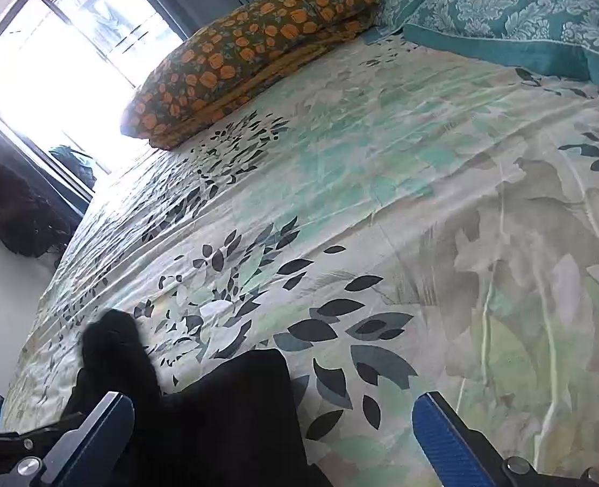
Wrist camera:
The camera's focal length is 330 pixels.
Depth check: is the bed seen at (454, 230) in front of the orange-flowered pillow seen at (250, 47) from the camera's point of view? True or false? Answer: true
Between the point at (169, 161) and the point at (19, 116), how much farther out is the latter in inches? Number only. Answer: 47.0
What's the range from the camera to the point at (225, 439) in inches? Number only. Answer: 7.7
